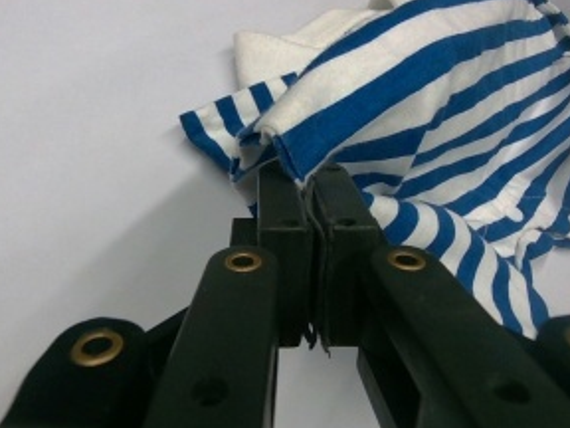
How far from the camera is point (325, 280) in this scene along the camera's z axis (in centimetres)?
8.6

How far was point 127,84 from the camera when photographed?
0.205 meters

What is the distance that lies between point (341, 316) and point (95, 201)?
0.124 metres

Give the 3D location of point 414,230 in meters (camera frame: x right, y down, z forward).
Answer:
(0.051, 0.007, 0.174)

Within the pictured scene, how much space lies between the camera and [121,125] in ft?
0.630

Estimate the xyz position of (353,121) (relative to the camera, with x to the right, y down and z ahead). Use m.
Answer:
(0.021, -0.029, 0.135)

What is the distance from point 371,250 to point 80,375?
0.055 metres

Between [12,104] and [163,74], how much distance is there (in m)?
0.070

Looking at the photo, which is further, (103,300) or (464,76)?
(464,76)

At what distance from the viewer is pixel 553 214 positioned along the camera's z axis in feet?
0.740

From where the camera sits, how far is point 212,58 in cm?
22.8

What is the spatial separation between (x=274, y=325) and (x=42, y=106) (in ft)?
0.575

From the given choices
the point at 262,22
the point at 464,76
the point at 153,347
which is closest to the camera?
the point at 153,347

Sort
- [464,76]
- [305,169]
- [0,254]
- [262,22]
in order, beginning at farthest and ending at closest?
[262,22], [464,76], [0,254], [305,169]

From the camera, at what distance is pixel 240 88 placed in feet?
0.715

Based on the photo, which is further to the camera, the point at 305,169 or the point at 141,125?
the point at 141,125

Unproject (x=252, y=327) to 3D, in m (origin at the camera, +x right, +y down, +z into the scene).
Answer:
(-0.005, 0.016, 0.062)

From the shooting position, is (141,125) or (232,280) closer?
(232,280)

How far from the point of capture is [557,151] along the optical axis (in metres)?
0.238

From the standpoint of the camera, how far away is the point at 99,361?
2.24 inches

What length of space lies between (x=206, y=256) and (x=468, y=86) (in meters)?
0.132

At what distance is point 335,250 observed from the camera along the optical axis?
84 millimetres

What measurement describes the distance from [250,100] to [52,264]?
11.4 centimetres
